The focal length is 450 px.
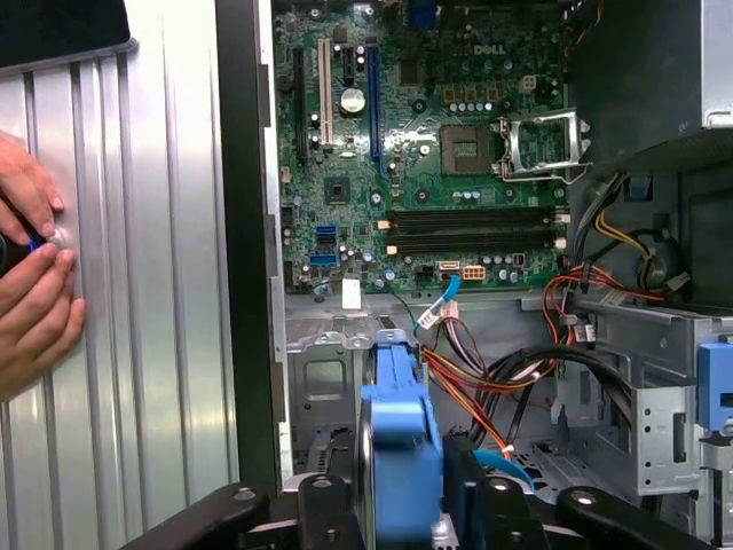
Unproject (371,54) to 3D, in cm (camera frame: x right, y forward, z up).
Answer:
(0.4, 37.4, 18.7)

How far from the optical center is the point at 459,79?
38.0 centimetres

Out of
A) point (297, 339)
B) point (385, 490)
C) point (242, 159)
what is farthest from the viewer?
point (297, 339)

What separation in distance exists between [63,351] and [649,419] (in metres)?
0.436

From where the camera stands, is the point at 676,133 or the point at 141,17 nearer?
the point at 676,133

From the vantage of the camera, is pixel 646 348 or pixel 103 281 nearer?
pixel 646 348

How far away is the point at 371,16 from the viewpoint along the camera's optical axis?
1.236 feet

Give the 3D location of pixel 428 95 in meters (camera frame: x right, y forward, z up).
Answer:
(0.052, 0.378, 0.155)

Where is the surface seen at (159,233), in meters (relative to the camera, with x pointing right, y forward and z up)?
(-0.181, 0.395, 0.042)

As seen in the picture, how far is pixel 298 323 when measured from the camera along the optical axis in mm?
339

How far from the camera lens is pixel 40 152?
387 millimetres

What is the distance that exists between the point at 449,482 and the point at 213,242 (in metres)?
0.328

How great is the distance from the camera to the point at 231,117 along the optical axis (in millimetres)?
223

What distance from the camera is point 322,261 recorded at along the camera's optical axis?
0.379 meters

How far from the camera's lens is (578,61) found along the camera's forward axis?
1.218ft

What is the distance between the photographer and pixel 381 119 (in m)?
0.380

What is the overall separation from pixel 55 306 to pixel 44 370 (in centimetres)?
6.0

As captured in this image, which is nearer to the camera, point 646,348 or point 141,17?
point 646,348

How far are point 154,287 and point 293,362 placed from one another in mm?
140

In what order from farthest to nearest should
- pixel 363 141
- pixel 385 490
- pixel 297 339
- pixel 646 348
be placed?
1. pixel 363 141
2. pixel 646 348
3. pixel 297 339
4. pixel 385 490

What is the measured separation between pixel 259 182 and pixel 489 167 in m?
0.227

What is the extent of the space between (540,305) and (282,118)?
27.2 centimetres

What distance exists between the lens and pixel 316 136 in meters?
0.369
